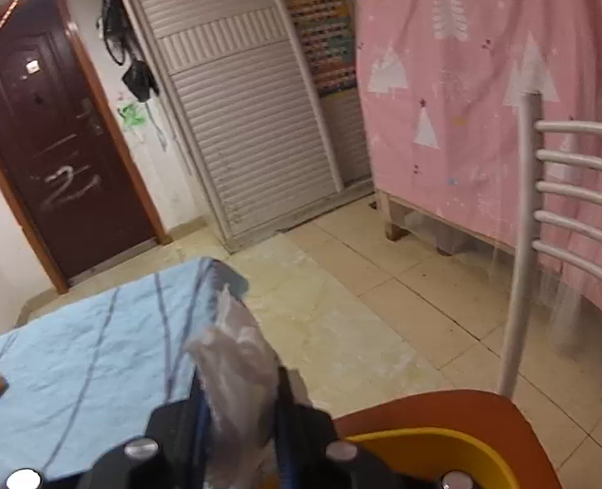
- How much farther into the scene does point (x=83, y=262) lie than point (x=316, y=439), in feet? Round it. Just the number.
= 7
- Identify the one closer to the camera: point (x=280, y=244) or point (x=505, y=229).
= point (x=505, y=229)
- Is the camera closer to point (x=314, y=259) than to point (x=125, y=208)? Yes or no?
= yes
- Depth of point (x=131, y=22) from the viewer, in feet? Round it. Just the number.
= 5
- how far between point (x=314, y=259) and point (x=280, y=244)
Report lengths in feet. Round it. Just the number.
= 1
